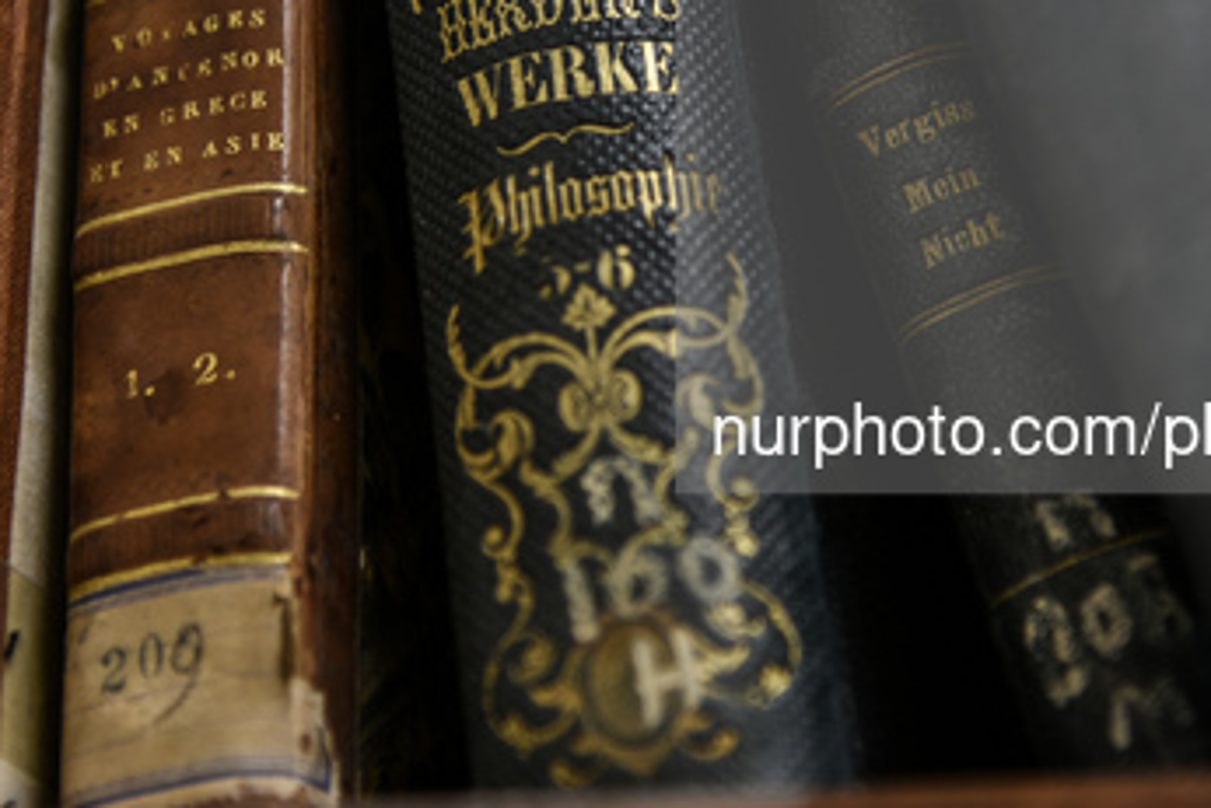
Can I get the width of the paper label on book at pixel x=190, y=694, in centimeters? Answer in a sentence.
Measured across, the paper label on book at pixel x=190, y=694 comes to 3.7 centimeters.
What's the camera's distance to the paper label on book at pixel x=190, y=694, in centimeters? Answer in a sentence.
The paper label on book at pixel x=190, y=694 has a depth from the camera of 37.7 centimeters.
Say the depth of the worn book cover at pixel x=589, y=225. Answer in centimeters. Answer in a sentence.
The depth of the worn book cover at pixel x=589, y=225 is 38.4 centimeters.
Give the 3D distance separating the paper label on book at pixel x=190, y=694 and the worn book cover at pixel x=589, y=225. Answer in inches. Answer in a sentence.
Measured in 3D, the distance from the paper label on book at pixel x=190, y=694 to the worn book cover at pixel x=589, y=225 is 3.5 inches.
